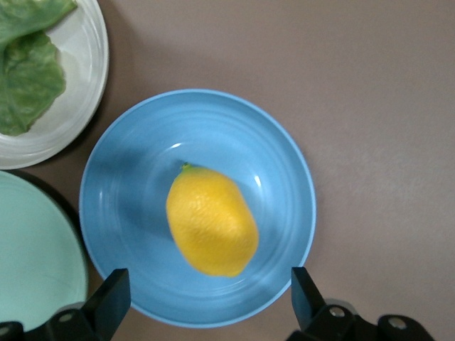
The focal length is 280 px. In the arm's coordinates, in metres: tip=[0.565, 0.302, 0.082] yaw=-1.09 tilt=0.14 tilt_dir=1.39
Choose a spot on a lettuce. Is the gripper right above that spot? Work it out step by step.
Lettuce: pixel (32, 77)
Going straight down, the gripper lands at: (216, 258)
Error right in the image ≈ -0.170 m
Error up in the image ≈ 0.143 m
Image right, in the arm's axes = (cos(yaw), sin(yaw)) = (cos(-1.09), sin(-1.09)) = (0.462, -0.887)
Image up, in the arm's axes = (-sin(yaw), cos(yaw)) = (0.887, 0.462)
Move = error right · image right + error up · image up = -0.170 · (0.462, -0.887) + 0.143 · (0.887, 0.462) = (0.048, 0.217) m
New position = tip + move = (0.565, 0.302) + (0.048, 0.217) = (0.613, 0.519) m
Length of the move = √(0.048² + 0.217²) = 0.222 m
Lined up (within 0.02 m)? 0.222 ≥ 0.02, so no
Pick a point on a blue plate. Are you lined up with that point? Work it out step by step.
Blue plate: pixel (212, 129)
Going straight down, the gripper lands at: (216, 258)
Error right in the image ≈ -0.009 m
Error up in the image ≈ 0.093 m
Image right, in the arm's axes = (cos(yaw), sin(yaw)) = (cos(-1.09), sin(-1.09)) = (0.462, -0.887)
Image up, in the arm's axes = (-sin(yaw), cos(yaw)) = (0.887, 0.462)
Move = error right · image right + error up · image up = -0.009 · (0.462, -0.887) + 0.093 · (0.887, 0.462) = (0.078, 0.051) m
New position = tip + move = (0.565, 0.302) + (0.078, 0.051) = (0.643, 0.353) m
Length of the move = √(0.078² + 0.051²) = 0.093 m
Lined up (within 0.02 m)? 0.093 ≥ 0.02, so no
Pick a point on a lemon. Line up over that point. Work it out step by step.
Lemon: pixel (212, 224)
Going straight down, the gripper lands at: (216, 258)
Error right in the image ≈ -0.002 m
Error up in the image ≈ 0.025 m
Image right, in the arm's axes = (cos(yaw), sin(yaw)) = (cos(-1.09), sin(-1.09)) = (0.462, -0.887)
Image up, in the arm's axes = (-sin(yaw), cos(yaw)) = (0.887, 0.462)
Move = error right · image right + error up · image up = -0.002 · (0.462, -0.887) + 0.025 · (0.887, 0.462) = (0.021, 0.013) m
New position = tip + move = (0.565, 0.302) + (0.021, 0.013) = (0.586, 0.315) m
Length of the move = √(0.021² + 0.013²) = 0.025 m
Already lined up (within 0.02 m)? 0.025 ≥ 0.02, so no
